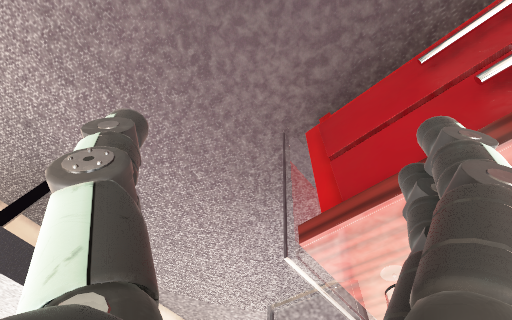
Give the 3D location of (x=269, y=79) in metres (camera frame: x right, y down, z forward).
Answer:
(0.061, -0.367, 1.129)

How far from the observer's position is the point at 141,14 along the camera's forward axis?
1047mm

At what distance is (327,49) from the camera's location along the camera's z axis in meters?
1.047

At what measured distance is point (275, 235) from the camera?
1606 millimetres

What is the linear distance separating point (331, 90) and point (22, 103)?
1583mm

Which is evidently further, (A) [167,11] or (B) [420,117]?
(A) [167,11]

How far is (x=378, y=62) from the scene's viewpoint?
3.456 feet

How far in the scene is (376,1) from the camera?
0.950 metres

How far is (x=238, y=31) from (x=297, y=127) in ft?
1.664

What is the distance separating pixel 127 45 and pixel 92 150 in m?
1.249

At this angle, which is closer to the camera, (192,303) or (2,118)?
(2,118)

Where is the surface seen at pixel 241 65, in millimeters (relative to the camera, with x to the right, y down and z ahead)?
(-65, -423, 1110)

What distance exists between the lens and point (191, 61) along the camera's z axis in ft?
3.680

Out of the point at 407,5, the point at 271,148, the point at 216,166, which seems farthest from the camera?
the point at 216,166

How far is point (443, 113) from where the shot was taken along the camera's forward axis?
583 millimetres

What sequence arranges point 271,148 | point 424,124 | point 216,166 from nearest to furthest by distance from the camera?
point 424,124 < point 271,148 < point 216,166

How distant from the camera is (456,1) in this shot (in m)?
0.928

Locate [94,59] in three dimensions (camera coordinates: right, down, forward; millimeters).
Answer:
(-754, -469, 1158)

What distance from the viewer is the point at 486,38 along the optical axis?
67.7cm

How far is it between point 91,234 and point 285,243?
0.587 meters

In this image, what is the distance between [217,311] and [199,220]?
1.027m

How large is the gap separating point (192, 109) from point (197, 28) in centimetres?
36.3

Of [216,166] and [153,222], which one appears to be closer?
[216,166]
